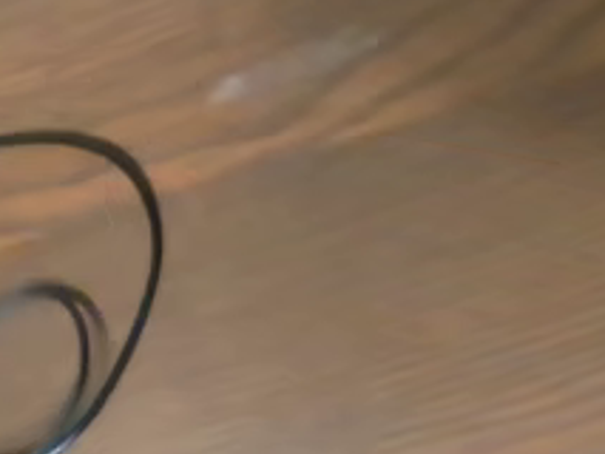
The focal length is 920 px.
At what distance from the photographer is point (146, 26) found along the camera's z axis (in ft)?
1.516

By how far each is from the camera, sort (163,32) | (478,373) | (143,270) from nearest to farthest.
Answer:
(478,373)
(143,270)
(163,32)

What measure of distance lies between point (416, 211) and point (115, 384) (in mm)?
158

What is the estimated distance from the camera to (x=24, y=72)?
1.523 ft

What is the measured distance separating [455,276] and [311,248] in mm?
65

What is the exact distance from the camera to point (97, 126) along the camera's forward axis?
452 millimetres

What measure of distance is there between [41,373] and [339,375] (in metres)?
0.140

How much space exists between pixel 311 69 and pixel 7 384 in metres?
0.208

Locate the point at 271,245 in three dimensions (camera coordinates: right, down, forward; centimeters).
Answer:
(-1.5, 0.9, 42.6)

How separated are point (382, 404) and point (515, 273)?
80mm

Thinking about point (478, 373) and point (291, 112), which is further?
point (291, 112)

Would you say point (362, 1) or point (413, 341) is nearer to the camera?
point (413, 341)

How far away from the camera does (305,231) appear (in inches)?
16.76

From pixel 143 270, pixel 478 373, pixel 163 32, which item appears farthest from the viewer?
pixel 163 32

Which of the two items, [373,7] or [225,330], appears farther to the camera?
[373,7]

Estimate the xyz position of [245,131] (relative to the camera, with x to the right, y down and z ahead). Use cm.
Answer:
(-2.8, -4.5, 44.2)

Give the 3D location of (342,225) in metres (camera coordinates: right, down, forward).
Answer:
(0.017, 0.000, 0.425)

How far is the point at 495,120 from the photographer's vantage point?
42.9cm

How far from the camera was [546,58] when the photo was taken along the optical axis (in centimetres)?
43.3

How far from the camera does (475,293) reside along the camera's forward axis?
16.13 inches

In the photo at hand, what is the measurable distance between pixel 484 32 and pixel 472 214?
0.283ft

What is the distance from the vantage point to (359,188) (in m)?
0.428

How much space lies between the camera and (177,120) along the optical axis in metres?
0.448
